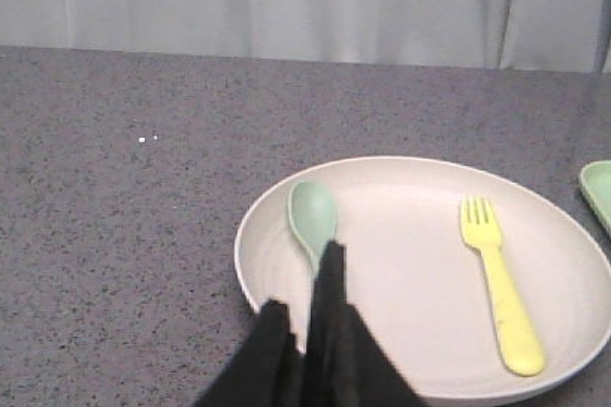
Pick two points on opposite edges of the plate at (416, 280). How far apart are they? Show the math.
Real size ≈ 22.0 cm
Opposite edges: (259, 199), (599, 350)
Apparent size = sqrt((599 - 259)^2 + (350 - 199)^2) = 372 px
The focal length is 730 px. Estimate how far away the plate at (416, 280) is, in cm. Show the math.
Depth = focal length * real size / apparent size = 730 * 22.0 / 372 = 43.2 cm
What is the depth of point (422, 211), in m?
0.519
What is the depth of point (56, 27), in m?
0.731
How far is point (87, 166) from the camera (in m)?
0.557
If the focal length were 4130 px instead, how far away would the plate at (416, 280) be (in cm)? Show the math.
Depth = focal length * real size / apparent size = 4130 * 22.0 / 372 = 244.2 cm
